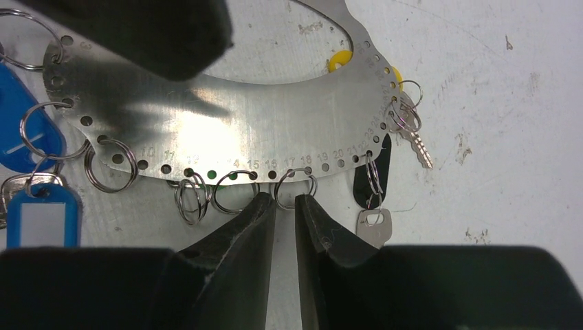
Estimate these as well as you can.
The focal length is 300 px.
- What lateral direction should the gripper take to retreat from the bare silver key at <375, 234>?
A: right B: left
- B: left
- Horizontal direction for moving the bare silver key to the silver plate at <205, 124>? (left/right)
A: left B: right
- A: left
- Judging by the image, which way, down or up, should the silver plate at <205, 124> go to reach the bare silver key?
A: up B: down
- B: down
